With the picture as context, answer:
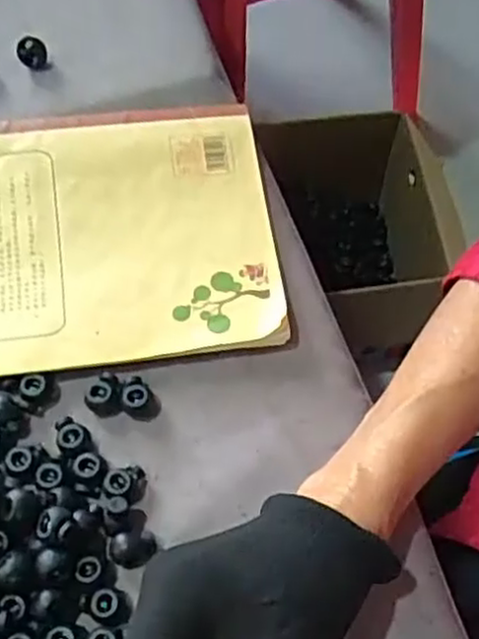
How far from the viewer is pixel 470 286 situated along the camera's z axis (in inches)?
13.61

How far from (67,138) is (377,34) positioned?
3.016 ft

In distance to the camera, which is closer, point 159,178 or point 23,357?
point 23,357

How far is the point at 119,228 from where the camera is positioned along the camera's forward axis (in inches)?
15.41

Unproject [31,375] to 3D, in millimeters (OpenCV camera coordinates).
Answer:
(-98, 28, 353)

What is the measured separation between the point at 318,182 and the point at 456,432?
66.7cm

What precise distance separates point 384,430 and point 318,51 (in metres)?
0.955

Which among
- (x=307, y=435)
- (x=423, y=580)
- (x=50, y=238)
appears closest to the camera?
(x=423, y=580)

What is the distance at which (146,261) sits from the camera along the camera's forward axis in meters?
0.382

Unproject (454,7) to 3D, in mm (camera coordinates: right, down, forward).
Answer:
(362, -512, 1287)

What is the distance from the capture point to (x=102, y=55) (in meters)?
0.443

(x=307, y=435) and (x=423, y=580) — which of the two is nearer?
(x=423, y=580)

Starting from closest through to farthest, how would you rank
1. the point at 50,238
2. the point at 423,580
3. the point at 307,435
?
the point at 423,580, the point at 307,435, the point at 50,238

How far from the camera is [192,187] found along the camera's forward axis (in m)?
0.402

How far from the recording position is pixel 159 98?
1.388ft

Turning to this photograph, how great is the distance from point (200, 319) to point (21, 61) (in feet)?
0.609

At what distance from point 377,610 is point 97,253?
219mm

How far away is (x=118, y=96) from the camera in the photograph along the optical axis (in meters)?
0.428

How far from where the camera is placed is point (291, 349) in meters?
0.365

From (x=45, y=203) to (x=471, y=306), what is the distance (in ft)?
0.717

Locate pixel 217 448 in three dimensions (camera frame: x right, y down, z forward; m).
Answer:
(-0.010, 0.061, 0.343)

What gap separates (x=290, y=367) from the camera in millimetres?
362

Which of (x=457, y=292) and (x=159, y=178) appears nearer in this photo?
(x=457, y=292)
